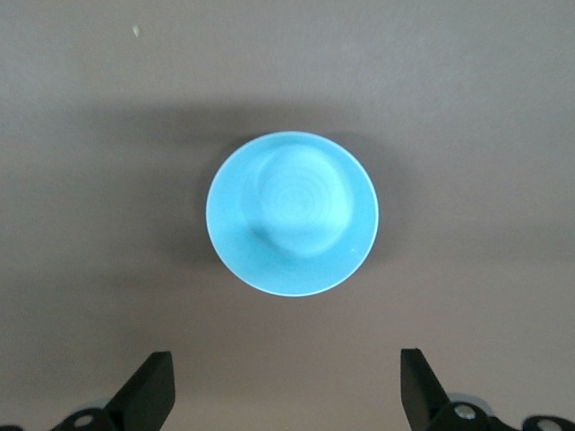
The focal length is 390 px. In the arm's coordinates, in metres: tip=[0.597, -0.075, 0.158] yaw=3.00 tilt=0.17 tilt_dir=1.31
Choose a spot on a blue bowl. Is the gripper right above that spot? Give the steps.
Blue bowl: pixel (293, 210)
Where the gripper would land: (301, 234)
Gap right in the picture ≈ -0.006 m
Gap up in the picture ≈ 0.021 m
Picture right, in the arm's axes = (cos(yaw), sin(yaw)) = (cos(3.00), sin(3.00)) = (-0.990, 0.141)
Picture up, in the arm's axes = (-sin(yaw), cos(yaw)) = (-0.141, -0.990)
Move = gap right * picture right + gap up * picture up = -0.006 * (-0.990, 0.141) + 0.021 * (-0.141, -0.990) = (0.003, -0.022) m
Goal = tip + move = (0.597, -0.075) + (0.003, -0.022) = (0.600, -0.097) m
Distance to move = sqrt(0.003^2 + (-0.022)^2) = 0.022 m
Lined up (within 0.02 m)? 0.022 >= 0.02, so no
